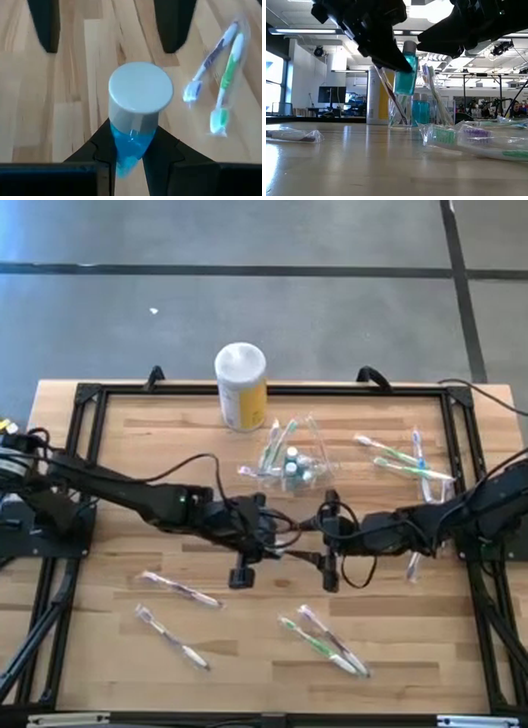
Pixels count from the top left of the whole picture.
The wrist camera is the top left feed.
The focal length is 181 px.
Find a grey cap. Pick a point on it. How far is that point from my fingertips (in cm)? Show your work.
Where the fingertips would meet: pixel (127, 129), depth ≈ 11.0 cm
Grey cap: pixel (138, 107), depth ≈ 5.8 cm
Ahead = object depth − fingertip depth = 5.8 − 11.0 = -5.2 cm
Right of the fingertips ≈ -0.1 cm
Down from the fingertips ≈ -1.6 cm
Total distance = √(ahead² + right² + down²) = √((-5.2)² + (-0.1)² + (-1.6)²) = 5.4 cm
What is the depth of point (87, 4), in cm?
30.7
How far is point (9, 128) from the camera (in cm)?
20.9
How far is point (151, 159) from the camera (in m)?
0.076
